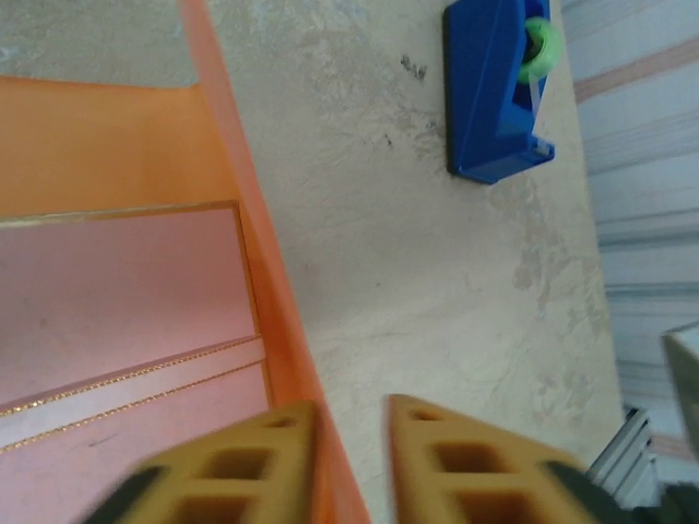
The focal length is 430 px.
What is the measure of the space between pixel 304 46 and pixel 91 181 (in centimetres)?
15.7

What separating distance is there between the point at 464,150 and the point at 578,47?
1.317 feet

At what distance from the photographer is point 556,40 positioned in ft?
1.067

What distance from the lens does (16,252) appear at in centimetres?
11.5

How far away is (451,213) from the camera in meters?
0.355

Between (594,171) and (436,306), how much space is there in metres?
0.428

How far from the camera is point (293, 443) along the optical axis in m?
0.071

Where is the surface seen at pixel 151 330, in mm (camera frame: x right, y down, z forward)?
(-62, 23, 135)

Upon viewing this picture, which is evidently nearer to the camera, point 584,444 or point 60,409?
point 60,409

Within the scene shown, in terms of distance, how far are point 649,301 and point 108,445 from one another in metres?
0.674

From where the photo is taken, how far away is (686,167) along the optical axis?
530mm

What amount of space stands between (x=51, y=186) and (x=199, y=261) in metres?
0.087

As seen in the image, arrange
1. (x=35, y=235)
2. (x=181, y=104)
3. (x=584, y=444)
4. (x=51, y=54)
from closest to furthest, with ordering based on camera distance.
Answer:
(x=35, y=235), (x=51, y=54), (x=181, y=104), (x=584, y=444)

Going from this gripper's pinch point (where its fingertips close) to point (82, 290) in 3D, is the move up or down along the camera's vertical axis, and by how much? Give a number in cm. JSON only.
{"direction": "up", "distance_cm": 2.5}

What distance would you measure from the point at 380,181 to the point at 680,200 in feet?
1.539

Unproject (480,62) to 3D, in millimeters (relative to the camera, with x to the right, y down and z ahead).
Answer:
(108, -157, 338)

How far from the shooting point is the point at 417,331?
317 mm

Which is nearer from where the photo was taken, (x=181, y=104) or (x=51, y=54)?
(x=51, y=54)

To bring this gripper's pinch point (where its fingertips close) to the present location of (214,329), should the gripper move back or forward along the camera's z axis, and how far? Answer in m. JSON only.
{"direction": "forward", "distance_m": 0.054}

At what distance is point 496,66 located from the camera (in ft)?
1.074

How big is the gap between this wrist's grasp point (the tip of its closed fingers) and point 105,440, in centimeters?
8.1

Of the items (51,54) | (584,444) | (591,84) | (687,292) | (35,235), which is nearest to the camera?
(35,235)

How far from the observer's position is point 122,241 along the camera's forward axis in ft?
0.432

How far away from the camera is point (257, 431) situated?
75 mm

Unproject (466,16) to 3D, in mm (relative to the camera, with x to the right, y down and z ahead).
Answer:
(101, -200, 349)

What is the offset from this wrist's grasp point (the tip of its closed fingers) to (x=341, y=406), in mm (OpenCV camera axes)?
(-3, 58, 174)

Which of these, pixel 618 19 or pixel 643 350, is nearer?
pixel 618 19
